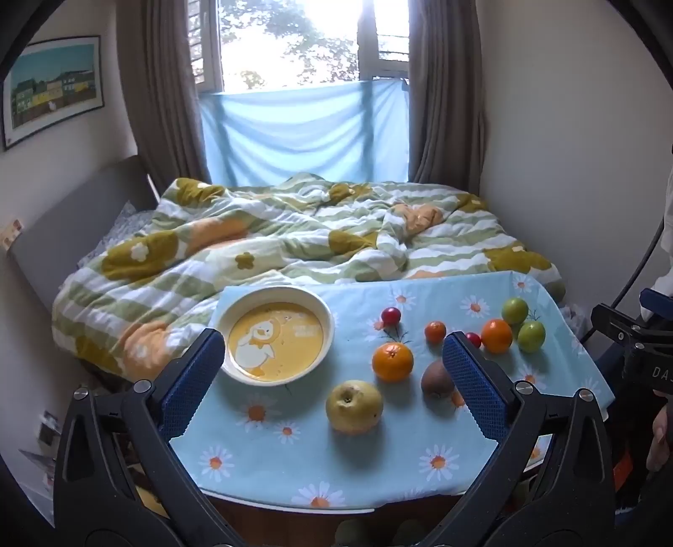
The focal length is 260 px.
Prompt: Depth of the blue daisy cloth at [261, 454] from the viewer? Give it in m. Just the number.
Response: 0.253

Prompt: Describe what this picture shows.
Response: A gripper reaches over a table with a daisy-patterned blue cloth, a bowl and assorted fruit, with a bed and a curtained window behind it.

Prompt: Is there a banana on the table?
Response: No, there isn't.

Prompt: Need depth of the empty yellow duck bowl at [276, 340] from the camera. Give it in m. Just the number.
Response: 0.403

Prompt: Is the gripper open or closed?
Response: The gripper is open.

